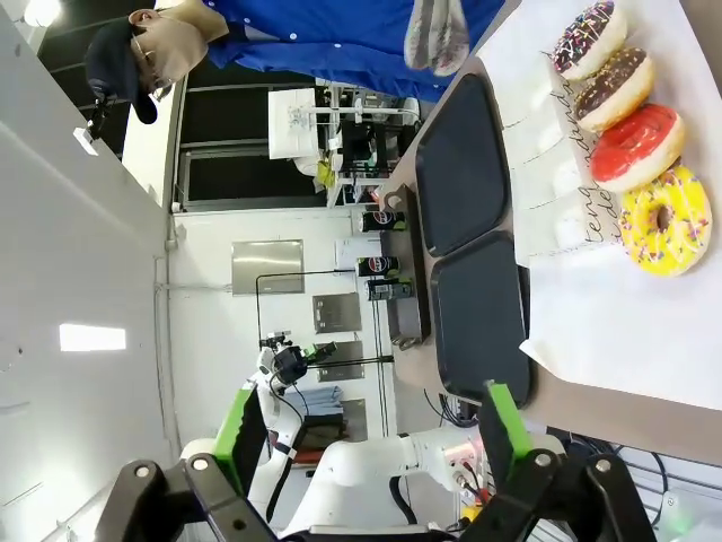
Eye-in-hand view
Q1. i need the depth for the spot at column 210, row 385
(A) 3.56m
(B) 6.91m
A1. (A)

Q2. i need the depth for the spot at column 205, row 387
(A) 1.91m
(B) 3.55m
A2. (B)

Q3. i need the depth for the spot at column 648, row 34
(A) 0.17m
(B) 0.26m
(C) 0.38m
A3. (B)

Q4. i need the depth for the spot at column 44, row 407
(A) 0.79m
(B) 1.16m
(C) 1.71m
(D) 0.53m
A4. (C)

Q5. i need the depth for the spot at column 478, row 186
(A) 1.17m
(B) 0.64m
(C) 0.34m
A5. (B)

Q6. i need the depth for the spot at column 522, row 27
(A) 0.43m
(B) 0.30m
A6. (A)

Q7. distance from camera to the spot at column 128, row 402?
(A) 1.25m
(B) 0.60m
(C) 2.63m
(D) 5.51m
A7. (C)

